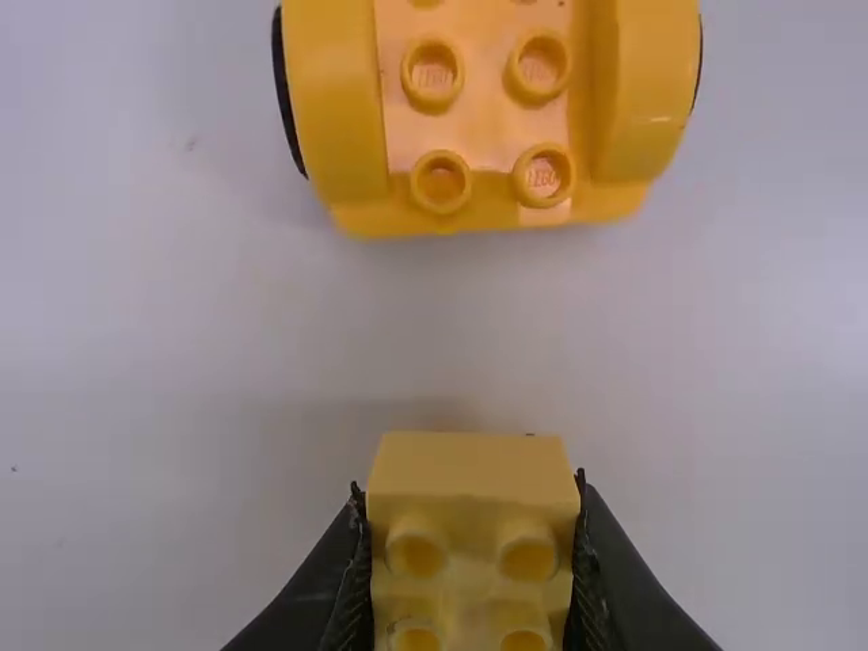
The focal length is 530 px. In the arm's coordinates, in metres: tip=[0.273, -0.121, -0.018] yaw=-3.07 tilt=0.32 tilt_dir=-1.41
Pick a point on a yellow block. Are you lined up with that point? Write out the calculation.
Yellow block: pixel (474, 468)
Spot straight below the gripper: (448, 522)
Error right in the image ≈ 0.005 m
Error up in the image ≈ 0.013 m
Image right, in the arm's axes = (cos(yaw), sin(yaw)) = (cos(-3.07), sin(-3.07)) = (-0.997, -0.072)
Image up, in the arm's axes = (-sin(yaw), cos(yaw)) = (0.072, -0.997)
Move = error right · image right + error up · image up = 0.005 · (-0.997, -0.072) + 0.013 · (0.072, -0.997) = (-0.004, -0.013) m
Goal = tip + move = (0.273, -0.121) + (-0.004, -0.013) = (0.269, -0.134) m
Distance to move = √((-0.004)² + (-0.013)²) = 0.014 m
Lined up (within 0.02 m)? 0.014 < 0.02, so yes
